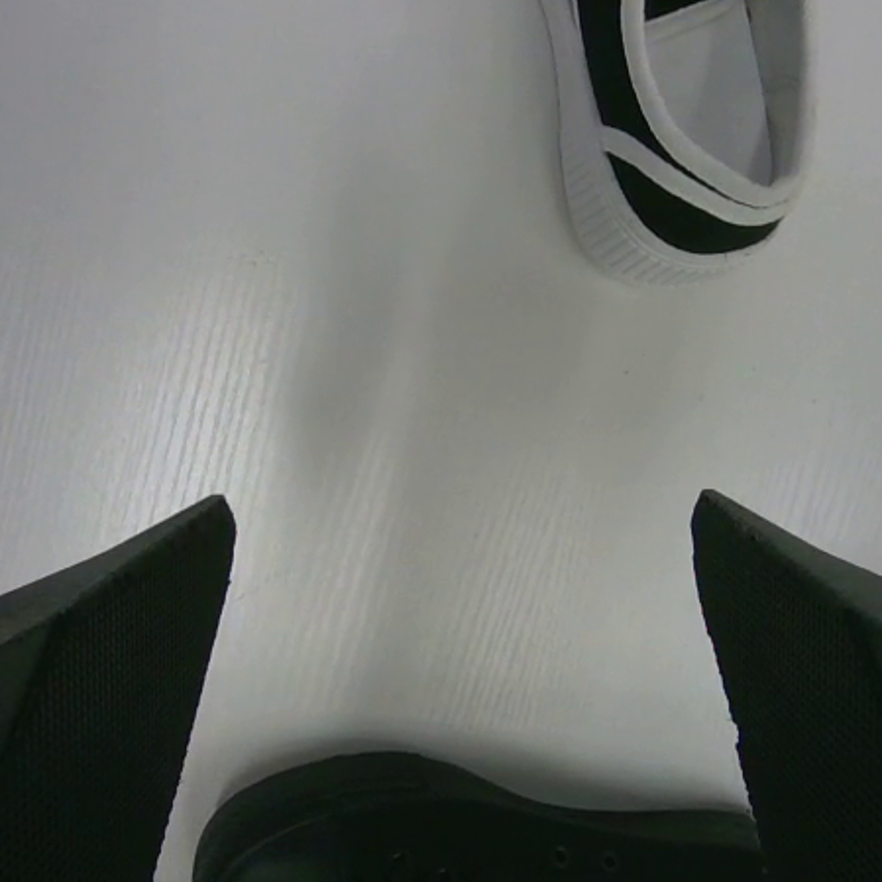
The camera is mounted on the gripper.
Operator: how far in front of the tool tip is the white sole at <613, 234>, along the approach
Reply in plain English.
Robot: Roughly 5.5 inches.
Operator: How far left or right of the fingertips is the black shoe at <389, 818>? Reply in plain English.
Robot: It comes to 1.0 inches left.
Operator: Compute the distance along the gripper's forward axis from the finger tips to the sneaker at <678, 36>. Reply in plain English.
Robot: It's 7.4 inches.
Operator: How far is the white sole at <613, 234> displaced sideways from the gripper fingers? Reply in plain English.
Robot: Something like 2.1 inches right.
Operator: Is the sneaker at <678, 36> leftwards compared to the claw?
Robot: no
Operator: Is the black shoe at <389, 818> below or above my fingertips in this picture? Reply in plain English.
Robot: The black shoe at <389, 818> appears below the fingertips in the picture.
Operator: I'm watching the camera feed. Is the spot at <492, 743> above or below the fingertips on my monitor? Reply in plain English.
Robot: In the 2D image, the spot at <492, 743> is below the fingertips.
